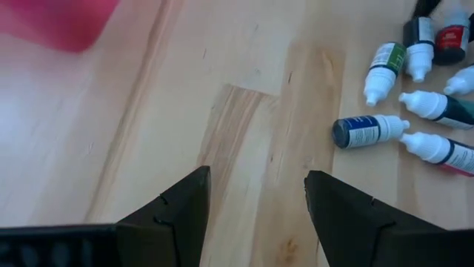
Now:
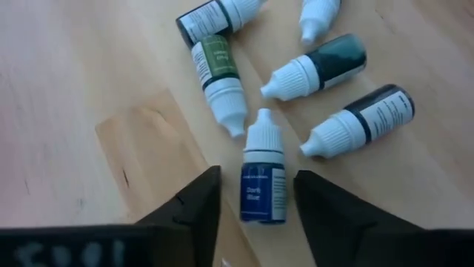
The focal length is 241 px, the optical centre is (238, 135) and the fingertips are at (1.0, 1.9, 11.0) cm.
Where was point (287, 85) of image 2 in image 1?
[419, 103]
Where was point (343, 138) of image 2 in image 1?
[429, 150]
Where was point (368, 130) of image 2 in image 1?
[448, 157]
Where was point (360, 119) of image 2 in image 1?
[450, 148]
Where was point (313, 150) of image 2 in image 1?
[408, 140]
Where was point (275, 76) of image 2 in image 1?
[418, 93]
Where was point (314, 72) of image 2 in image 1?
[442, 108]
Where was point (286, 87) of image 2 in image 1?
[417, 103]
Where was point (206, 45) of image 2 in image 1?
[396, 48]
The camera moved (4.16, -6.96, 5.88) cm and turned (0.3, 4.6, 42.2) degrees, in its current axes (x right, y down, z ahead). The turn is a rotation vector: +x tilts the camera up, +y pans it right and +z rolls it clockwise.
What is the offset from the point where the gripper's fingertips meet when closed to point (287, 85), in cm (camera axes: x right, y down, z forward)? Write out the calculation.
In image 1: (419, 103)
Lens distortion: small
Without the rotation = (419, 103) rotated by (-0.3, -4.6, -42.2) degrees = (328, 4)
Shift in y = 4 - 85 = -81 px
Pixels from centre = 4 - 135 = -131 px
Depth = (focal length * move down - pixels from centre * move ahead) / shift = (241 * (-6.96) - (-131) * 5.88) / (-81) = (-1677.36 - (-770.28)) / (-81) = -907.08 / (-81) = 11.2 cm
Right of the camera = (x - centre x) * depth / focal length = (287 - 238) * 11.2 / 241 = 2.3 cm
Down from the camera = (y - centre y) * depth / focal length = (85 - 135) * 11.2 / 241 = -2.3 cm
Offset = (right, down, depth) - fingertips = (2.3, -2.3, 11.2) - (1.0, 1.9, 11.0) = (1.3, -4.2, 0.2) cm
Between the fingers? no
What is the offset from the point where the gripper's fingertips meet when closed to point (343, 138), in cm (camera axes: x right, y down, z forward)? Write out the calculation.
In image 1: (429, 150)
Lens distortion: small
Without the rotation = (429, 150) rotated by (-0.3, -4.6, -42.2) degrees = (365, 32)
Shift in y = 32 - 138 = -106 px
Pixels from centre = 32 - 135 = -103 px
Depth = (focal length * move down - pixels from centre * move ahead) / shift = (241 * (-6.96) - (-103) * 5.88) / (-106) = (-1677.36 - (-605.64)) / (-106) = -1071.72 / (-106) = 10.1 cm
Right of the camera = (x - centre x) * depth / focal length = (343 - 238) * 10.1 / 241 = 4.4 cm
Down from the camera = (y - centre y) * depth / focal length = (138 - 135) * 10.1 / 241 = 0.1 cm
Offset = (right, down, depth) - fingertips = (4.4, 0.1, 10.1) - (1.0, 1.9, 11.0) = (3.4, -1.8, -0.9) cm
Between the fingers? no
